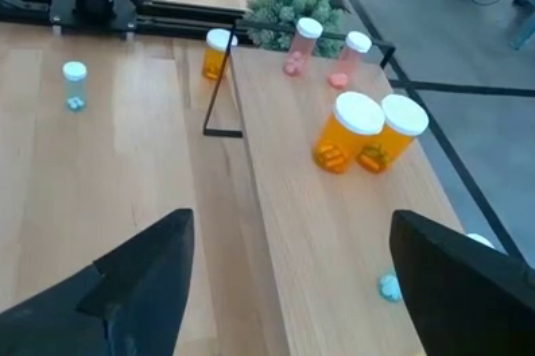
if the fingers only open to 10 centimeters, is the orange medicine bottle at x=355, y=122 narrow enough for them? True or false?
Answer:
true
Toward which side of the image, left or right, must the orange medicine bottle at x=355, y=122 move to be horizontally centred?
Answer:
left
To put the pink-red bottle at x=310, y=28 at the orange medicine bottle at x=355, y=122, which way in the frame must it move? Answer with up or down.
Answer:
down
